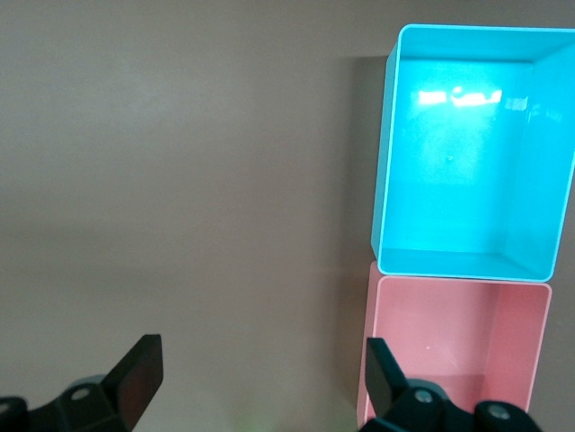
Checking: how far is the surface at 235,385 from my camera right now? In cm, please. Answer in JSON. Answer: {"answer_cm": 62.7}
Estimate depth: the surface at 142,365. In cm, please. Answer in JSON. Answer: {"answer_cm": 12.9}
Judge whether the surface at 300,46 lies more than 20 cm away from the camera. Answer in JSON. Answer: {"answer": true}
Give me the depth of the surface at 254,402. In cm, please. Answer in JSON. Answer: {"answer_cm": 63.3}
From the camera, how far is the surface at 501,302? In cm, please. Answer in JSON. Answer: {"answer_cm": 57.6}
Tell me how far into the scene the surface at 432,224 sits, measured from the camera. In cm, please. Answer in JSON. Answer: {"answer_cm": 56.2}
